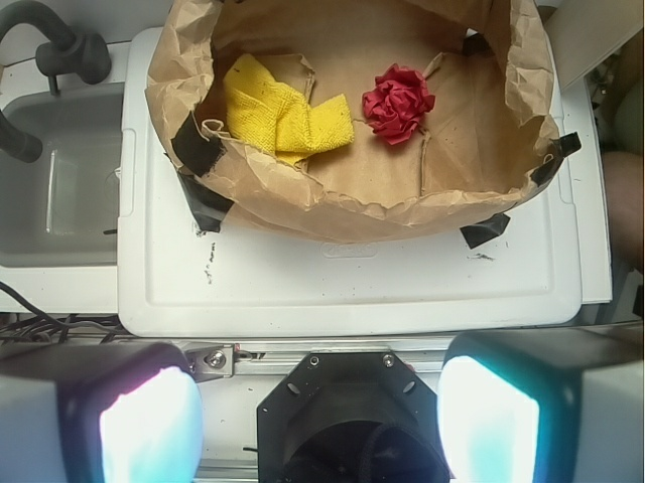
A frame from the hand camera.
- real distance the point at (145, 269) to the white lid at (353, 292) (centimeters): 19
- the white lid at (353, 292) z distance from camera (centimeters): 29
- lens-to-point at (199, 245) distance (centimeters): 29
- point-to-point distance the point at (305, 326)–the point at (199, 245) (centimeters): 12
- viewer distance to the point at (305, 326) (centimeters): 28
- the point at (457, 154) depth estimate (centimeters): 29
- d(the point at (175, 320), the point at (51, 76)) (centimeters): 29
